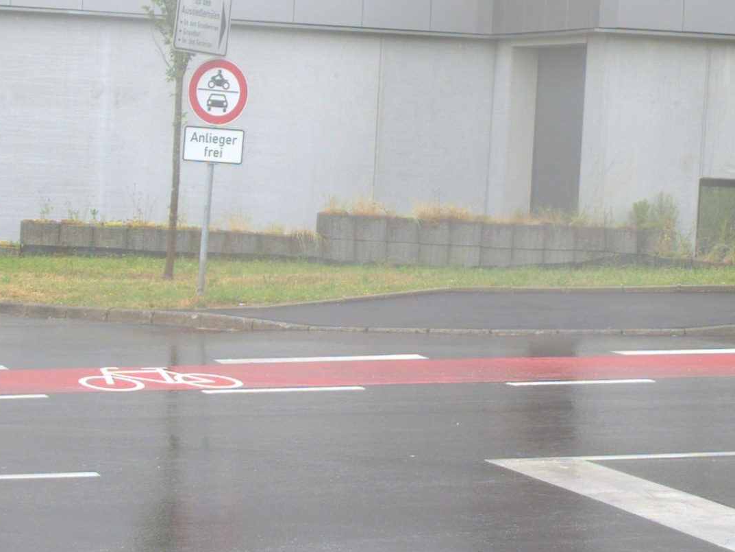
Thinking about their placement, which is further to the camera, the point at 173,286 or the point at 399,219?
the point at 399,219

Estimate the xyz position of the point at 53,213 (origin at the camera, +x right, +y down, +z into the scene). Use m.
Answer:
(-4.43, -0.87, 32.94)

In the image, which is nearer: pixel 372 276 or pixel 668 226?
pixel 372 276

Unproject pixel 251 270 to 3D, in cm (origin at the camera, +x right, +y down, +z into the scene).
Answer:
(-128, -6, 2594)

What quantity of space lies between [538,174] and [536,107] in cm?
95

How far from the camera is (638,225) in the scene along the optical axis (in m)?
29.3

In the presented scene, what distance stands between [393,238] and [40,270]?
16.9 ft

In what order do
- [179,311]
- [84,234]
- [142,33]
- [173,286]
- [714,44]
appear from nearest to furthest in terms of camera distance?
[179,311] → [173,286] → [84,234] → [714,44] → [142,33]

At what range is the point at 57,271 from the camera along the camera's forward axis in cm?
2502

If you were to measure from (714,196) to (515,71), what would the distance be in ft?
17.6

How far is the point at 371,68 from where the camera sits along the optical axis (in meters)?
33.7

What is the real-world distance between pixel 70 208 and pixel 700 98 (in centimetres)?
918

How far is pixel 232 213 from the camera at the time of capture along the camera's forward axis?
33.4 metres

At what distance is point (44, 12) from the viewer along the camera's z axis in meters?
32.7

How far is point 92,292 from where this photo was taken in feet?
71.8

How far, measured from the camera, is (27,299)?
21480 mm

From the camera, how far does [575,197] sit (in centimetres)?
3266

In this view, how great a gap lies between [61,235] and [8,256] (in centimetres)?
106

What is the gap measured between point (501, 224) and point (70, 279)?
21.8ft

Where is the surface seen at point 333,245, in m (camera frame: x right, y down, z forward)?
(-0.40, -0.36, 28.27)

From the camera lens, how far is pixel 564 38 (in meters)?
31.8

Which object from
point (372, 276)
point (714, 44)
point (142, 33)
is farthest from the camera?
point (142, 33)

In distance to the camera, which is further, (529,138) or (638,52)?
(529,138)
